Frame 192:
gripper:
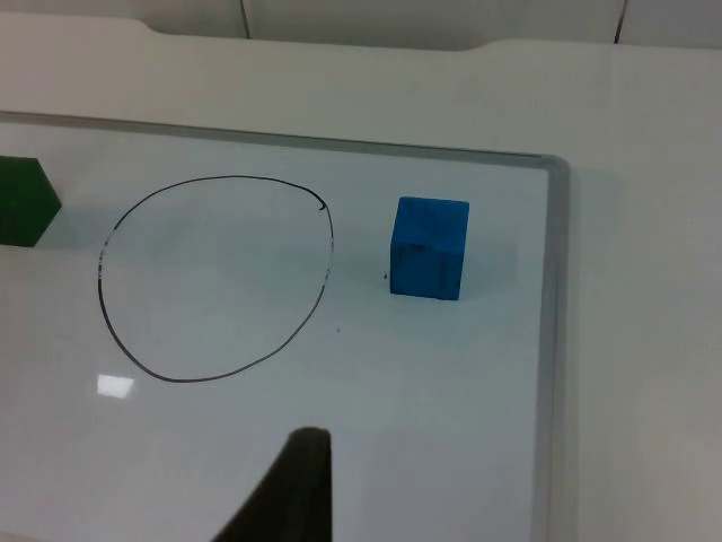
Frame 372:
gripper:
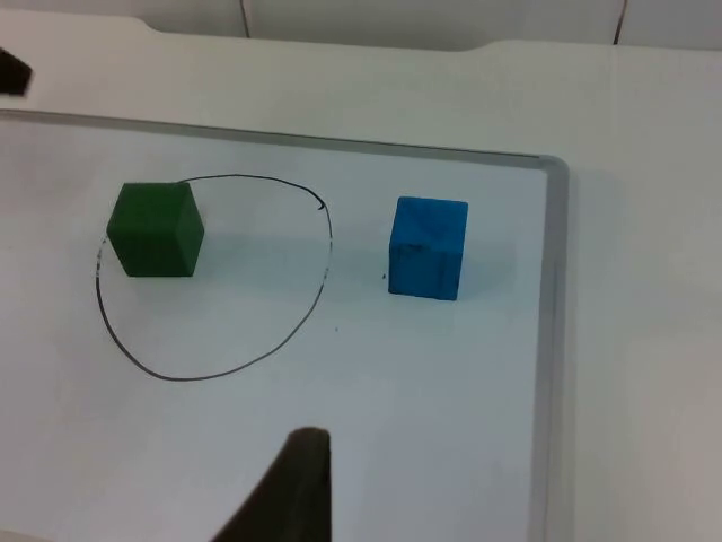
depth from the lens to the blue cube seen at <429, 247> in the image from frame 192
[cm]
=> roughly 44.0 cm
